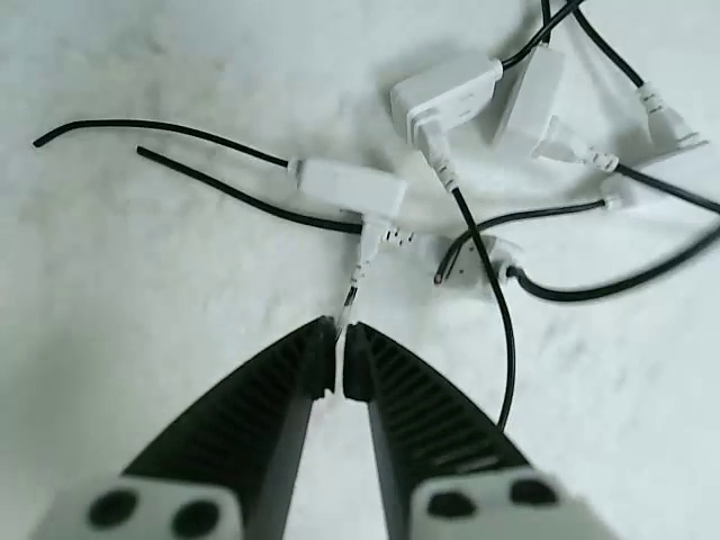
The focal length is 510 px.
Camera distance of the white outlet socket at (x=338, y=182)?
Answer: It's 24.1 cm away.
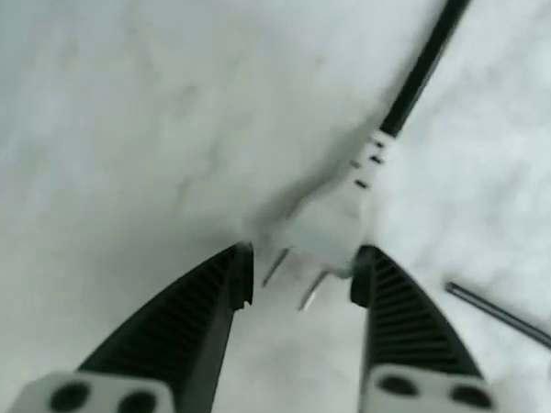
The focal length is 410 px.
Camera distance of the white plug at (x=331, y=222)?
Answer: It's 12.4 cm away.
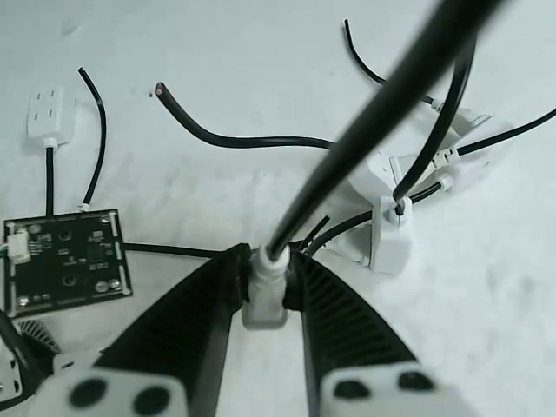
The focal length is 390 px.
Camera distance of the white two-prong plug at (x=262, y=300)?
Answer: It's 12.3 cm away.
